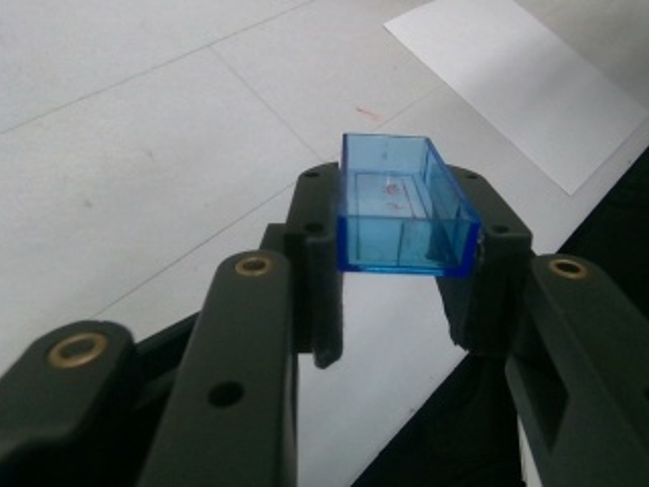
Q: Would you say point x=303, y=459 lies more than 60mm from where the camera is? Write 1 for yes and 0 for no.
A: 1
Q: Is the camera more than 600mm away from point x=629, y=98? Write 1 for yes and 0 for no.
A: 0
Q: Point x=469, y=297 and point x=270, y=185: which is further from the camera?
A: point x=270, y=185
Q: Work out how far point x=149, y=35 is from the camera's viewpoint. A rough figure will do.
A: approximately 231mm
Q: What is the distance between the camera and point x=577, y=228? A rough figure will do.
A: approximately 221mm
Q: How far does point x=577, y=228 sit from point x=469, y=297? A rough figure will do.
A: approximately 168mm
